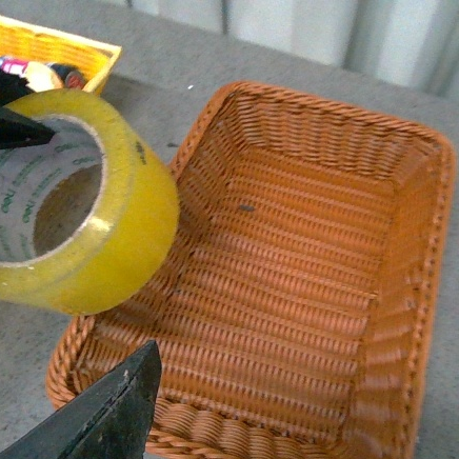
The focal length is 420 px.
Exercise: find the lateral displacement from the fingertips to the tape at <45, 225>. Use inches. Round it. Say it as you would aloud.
Left six inches.

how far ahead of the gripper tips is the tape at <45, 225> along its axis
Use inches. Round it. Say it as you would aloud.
Six inches.

